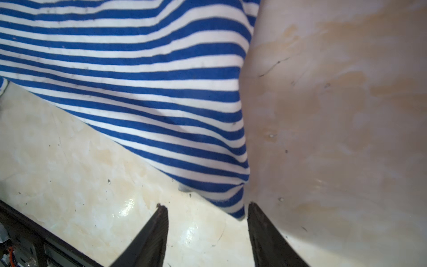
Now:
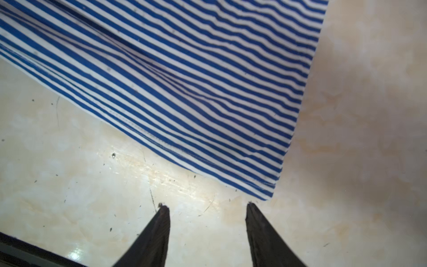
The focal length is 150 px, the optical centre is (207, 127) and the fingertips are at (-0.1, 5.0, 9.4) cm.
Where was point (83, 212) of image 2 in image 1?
[110, 236]
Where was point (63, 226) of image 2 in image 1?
[102, 247]
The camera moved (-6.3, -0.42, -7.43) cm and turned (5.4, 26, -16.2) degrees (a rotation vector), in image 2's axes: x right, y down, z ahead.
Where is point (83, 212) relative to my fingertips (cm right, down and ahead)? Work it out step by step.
In image 1: (110, 236)
Lens distortion: small
With the camera's turn undone = (110, 236) rotated by (-5.4, -26, 16.2) degrees = (-138, 283)
Shift in x = -138 − 83 = -221 px
Pixels from centre = -138 − 207 = -345 px
Depth = (focal length × move right − pixels from centre × move ahead) / shift = (150 × (-6.3) − (-345) × (-7.43)) / (-221) = (-945 − 2563.35) / (-221) = -3508.35 / (-221) = 15.9 cm
Right of the camera ≈ -13.2 cm
Down from the camera ≈ 8.5 cm
Offset = (right, down, depth) − fingertips = (-13.2, 8.5, 15.9) − (-0.1, 5.0, 9.4) = (-13.1, 3.5, 6.5) cm
Between the fingers? no
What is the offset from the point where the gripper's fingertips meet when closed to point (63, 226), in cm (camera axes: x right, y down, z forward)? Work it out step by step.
In image 1: (102, 247)
Lens distortion: small
With the camera's turn undone = (102, 247) rotated by (-5.4, -26, 16.2) degrees = (-182, 311)
Shift in x = -182 − 63 = -245 px
Pixels from centre = -182 − 207 = -389 px
Depth = (focal length × move right − pixels from centre × move ahead) / shift = (150 × (-6.3) − (-389) × (-7.43)) / (-245) = (-945 − 2890.27) / (-245) = -3835.27 / (-245) = 15.7 cm
Right of the camera ≈ -15.2 cm
Down from the camera ≈ 9.7 cm
Offset = (right, down, depth) − fingertips = (-15.2, 9.7, 15.7) − (-0.1, 5.0, 9.4) = (-15.1, 4.7, 6.3) cm
Between the fingers? no
